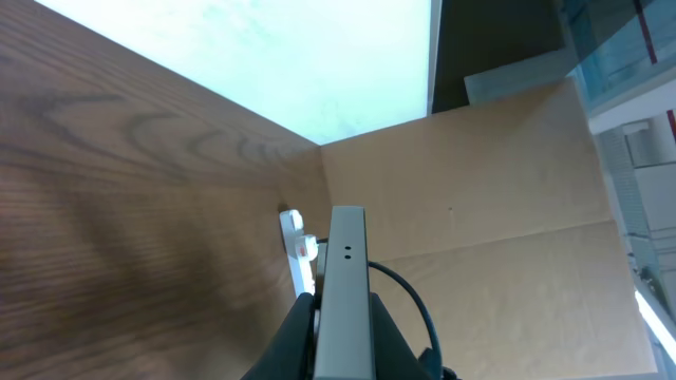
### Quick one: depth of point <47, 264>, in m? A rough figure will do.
roughly 0.26 m

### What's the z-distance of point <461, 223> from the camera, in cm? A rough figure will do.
roughly 102 cm

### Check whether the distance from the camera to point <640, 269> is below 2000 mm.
no

